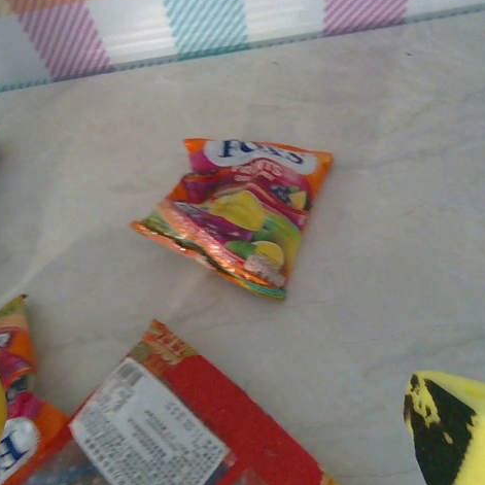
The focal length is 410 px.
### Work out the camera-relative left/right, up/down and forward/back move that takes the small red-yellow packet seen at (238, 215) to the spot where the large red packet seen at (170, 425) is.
4.7 cm left, 13.3 cm down, 5.2 cm back

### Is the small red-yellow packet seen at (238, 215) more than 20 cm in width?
No

